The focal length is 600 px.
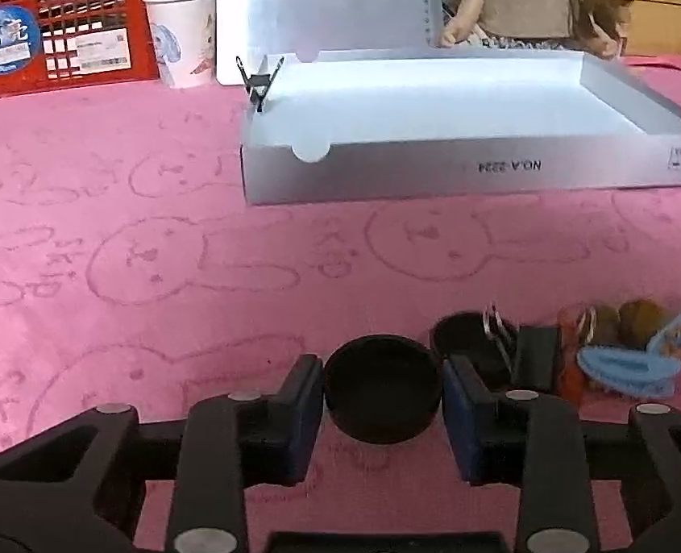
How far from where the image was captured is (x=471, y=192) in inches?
13.10

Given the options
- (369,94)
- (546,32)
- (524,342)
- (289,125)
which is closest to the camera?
(524,342)

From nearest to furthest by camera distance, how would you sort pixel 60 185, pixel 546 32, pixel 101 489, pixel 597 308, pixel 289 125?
pixel 101 489 < pixel 597 308 < pixel 60 185 < pixel 289 125 < pixel 546 32

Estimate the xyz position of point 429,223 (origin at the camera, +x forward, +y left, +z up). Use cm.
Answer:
(30.9, -4.6, 2.7)

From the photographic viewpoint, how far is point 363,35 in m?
0.56

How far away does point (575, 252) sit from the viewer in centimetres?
28.3

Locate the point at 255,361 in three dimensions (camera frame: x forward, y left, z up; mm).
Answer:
(228, 33, -33)

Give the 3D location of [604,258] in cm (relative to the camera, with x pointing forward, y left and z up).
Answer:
(27.7, -12.9, 0.7)

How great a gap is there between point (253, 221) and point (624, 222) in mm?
203

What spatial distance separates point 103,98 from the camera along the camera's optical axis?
53.9 centimetres

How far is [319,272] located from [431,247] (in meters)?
0.06

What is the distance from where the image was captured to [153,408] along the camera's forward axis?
207mm

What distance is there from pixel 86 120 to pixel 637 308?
1.493 ft

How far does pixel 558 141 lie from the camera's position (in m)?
0.32

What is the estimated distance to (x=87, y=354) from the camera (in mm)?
230

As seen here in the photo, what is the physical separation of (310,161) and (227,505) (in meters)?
0.26

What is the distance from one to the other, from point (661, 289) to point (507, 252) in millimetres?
78

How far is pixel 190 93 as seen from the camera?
0.54 m

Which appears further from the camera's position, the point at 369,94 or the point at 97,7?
the point at 97,7

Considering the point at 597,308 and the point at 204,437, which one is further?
the point at 597,308

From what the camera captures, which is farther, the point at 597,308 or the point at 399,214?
the point at 399,214

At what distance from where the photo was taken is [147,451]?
0.09 m

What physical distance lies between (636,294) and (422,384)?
0.14m
